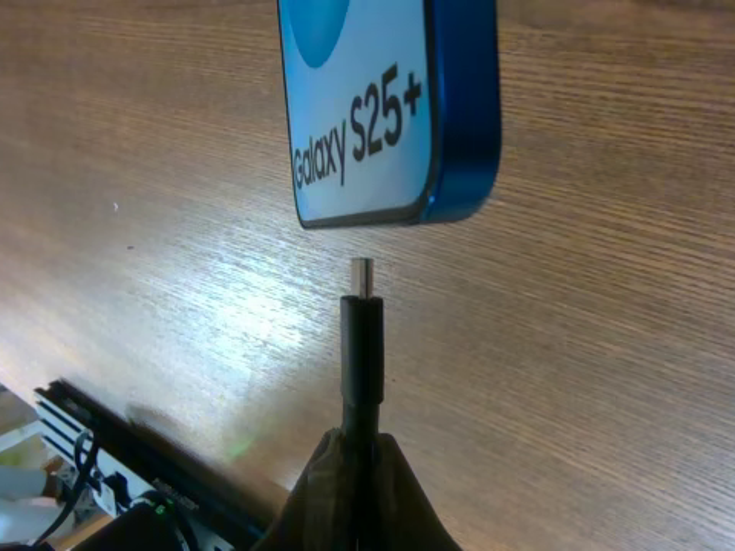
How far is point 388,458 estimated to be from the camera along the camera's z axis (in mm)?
79

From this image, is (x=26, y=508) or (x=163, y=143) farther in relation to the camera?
(x=26, y=508)

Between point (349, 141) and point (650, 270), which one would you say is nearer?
point (349, 141)

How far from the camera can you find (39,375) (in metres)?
0.49

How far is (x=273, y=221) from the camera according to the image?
0.889 feet

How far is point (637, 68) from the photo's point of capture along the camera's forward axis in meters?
0.17

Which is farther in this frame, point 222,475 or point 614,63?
point 222,475

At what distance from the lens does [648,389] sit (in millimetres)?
191

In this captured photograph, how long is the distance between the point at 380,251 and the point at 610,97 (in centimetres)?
11.5

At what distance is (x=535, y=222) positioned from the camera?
0.20 meters

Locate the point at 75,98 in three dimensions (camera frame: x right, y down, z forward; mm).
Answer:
(-201, -122, 339)

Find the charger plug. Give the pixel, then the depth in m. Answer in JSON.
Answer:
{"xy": [363, 345], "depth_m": 0.087}

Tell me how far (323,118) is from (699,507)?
210 mm

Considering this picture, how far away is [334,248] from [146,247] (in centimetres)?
16.0

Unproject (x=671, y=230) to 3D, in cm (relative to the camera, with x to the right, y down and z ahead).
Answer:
(10.6, -1.6, 17.3)

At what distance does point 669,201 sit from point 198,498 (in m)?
0.36

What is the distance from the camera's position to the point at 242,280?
29.6 cm

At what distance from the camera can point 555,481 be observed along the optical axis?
0.22 metres
